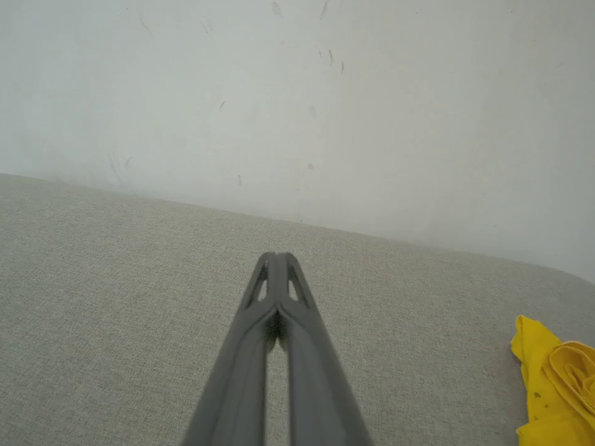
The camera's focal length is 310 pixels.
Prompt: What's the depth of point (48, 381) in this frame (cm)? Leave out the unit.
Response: 20.1

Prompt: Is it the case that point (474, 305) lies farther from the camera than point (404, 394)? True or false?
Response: True

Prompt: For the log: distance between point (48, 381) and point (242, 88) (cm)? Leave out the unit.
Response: 42.3

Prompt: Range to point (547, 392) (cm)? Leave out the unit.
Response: 22.4

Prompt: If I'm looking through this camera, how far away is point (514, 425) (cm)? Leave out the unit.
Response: 22.2

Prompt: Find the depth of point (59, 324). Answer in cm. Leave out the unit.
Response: 23.8

